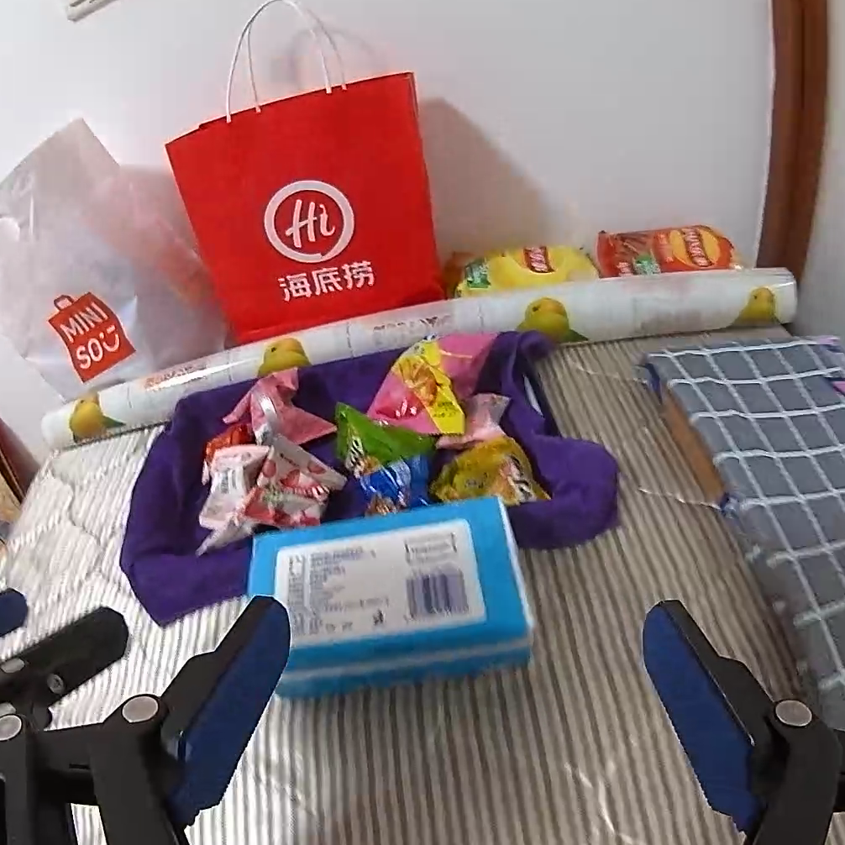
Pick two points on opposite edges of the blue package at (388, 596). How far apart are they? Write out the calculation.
True size ~ 9.7 cm
Opposite edges: (375, 516), (403, 682)
Apparent size = sqrt((403 - 375)**2 + (682 - 516)**2) = 168 px
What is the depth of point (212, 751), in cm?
6.8
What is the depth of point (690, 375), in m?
0.397
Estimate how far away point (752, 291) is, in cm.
46.7
